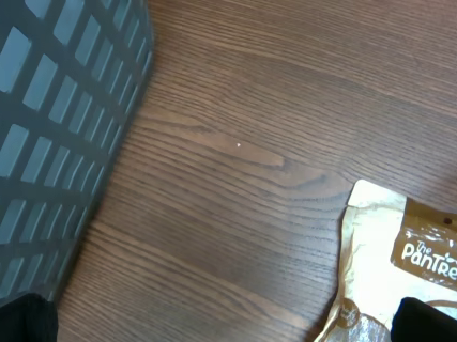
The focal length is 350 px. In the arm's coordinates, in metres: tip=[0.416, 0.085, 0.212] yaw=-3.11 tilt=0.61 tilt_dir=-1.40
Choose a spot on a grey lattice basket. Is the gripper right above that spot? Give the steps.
Grey lattice basket: pixel (10, 76)
Where the gripper would land: (238, 266)
Offset right in the picture: about -0.093 m
Offset up in the picture: about 0.090 m
Picture right, in the arm's axes = (cos(yaw), sin(yaw)) = (cos(-3.11), sin(-3.11)) = (-1.000, -0.032)
Picture up, in the arm's axes = (-sin(yaw), cos(yaw)) = (0.032, -1.000)
Move = offset right * picture right + offset up * picture up = -0.093 * (-1.000, -0.032) + 0.090 * (0.032, -1.000) = (0.096, -0.087) m
Target = tip + move = (0.416, 0.085) + (0.096, -0.087) = (0.512, -0.002) m
Length of the move = sqrt(0.096^2 + (-0.087)^2) = 0.130 m
Lined up (within 0.02 m)? 0.130 >= 0.02, so no
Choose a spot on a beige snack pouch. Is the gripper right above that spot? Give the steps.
Beige snack pouch: pixel (422, 252)
Where the gripper would land: (238, 266)
Offset right in the picture: about 0.147 m
Offset up in the picture: about 0.014 m
Picture right, in the arm's axes = (cos(yaw), sin(yaw)) = (cos(-3.11), sin(-3.11)) = (-1.000, -0.032)
Picture up, in the arm's axes = (-sin(yaw), cos(yaw)) = (0.032, -1.000)
Move = offset right * picture right + offset up * picture up = 0.147 * (-1.000, -0.032) + 0.014 * (0.032, -1.000) = (-0.147, -0.019) m
Target = tip + move = (0.416, 0.085) + (-0.147, -0.019) = (0.269, 0.066) m
Length of the move = sqrt((-0.147)^2 + (-0.019)^2) = 0.148 m
Lined up (within 0.02 m)? 0.148 >= 0.02, so no
